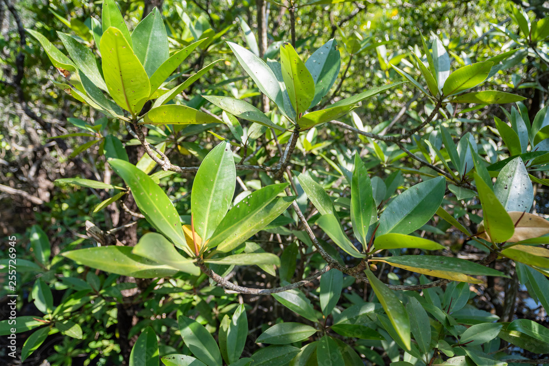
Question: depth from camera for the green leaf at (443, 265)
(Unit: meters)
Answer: 0.310 m.

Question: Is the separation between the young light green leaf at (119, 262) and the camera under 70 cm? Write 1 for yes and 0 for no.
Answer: 1

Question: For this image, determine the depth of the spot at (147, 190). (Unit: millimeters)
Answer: 310 mm.

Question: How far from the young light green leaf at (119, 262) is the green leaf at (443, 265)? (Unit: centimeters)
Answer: 29.5 cm.

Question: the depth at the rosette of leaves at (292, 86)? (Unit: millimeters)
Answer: 354 mm.

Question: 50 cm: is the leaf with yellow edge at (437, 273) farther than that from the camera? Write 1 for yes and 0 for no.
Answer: 0

